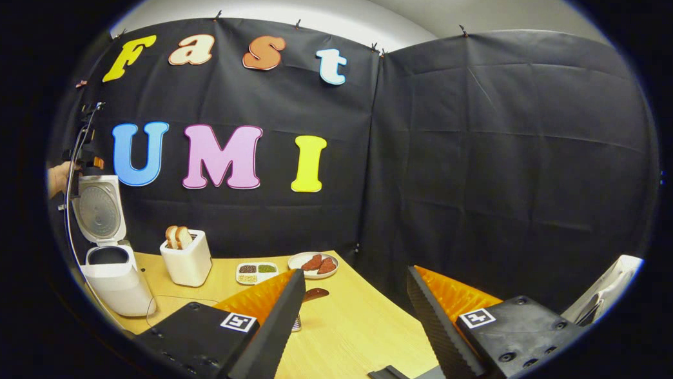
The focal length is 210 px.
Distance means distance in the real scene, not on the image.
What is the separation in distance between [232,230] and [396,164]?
2.928ft

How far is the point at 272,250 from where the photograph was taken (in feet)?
3.195

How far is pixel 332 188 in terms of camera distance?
110.5 centimetres

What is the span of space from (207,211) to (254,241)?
10.88 inches

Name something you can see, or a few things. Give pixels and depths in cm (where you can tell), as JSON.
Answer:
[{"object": "plate", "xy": [300, 261], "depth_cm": 80.7}, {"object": "pale wooden table", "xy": [352, 335]}, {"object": "dark brown spoon bowl", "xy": [314, 294], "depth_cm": 40.7}, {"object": "white toaster", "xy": [186, 259]}, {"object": "white rice cooker", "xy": [109, 277]}]

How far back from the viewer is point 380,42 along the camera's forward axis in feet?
4.162

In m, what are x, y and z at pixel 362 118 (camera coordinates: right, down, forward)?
(0.148, -0.469, 1.132)

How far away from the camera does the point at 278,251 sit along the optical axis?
0.989 m

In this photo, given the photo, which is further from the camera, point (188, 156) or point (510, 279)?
point (188, 156)

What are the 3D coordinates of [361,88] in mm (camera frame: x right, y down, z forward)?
(139, -687, 1094)

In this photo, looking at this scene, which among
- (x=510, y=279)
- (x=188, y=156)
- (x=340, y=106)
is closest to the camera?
(x=510, y=279)

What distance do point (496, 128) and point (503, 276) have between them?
68.3cm

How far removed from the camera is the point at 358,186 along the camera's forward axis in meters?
1.188

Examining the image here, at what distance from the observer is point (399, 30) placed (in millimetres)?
1380

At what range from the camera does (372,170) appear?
1.160 metres

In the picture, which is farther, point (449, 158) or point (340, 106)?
point (340, 106)

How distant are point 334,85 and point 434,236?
3.360 feet

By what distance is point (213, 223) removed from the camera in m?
0.813
